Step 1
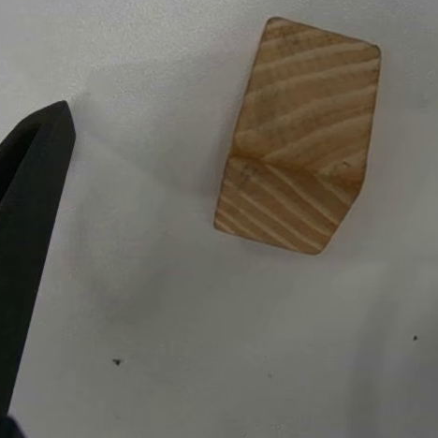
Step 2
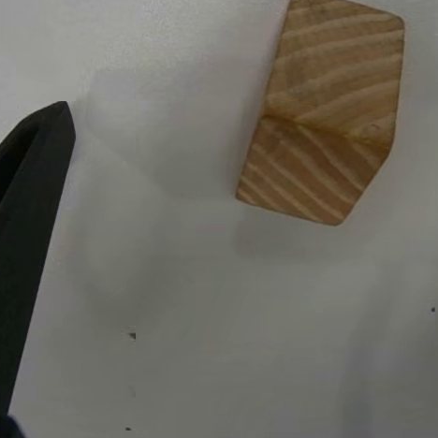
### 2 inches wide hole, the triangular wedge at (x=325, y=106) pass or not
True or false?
true

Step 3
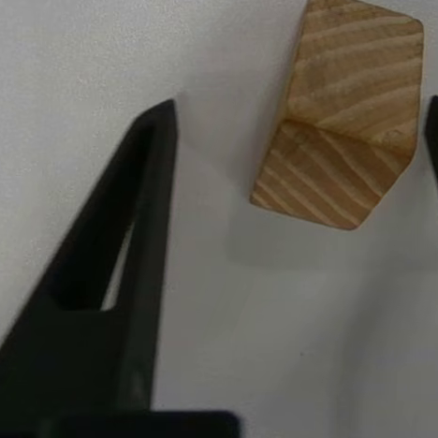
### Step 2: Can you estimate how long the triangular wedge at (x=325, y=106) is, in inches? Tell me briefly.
About 1.9 inches, I think.

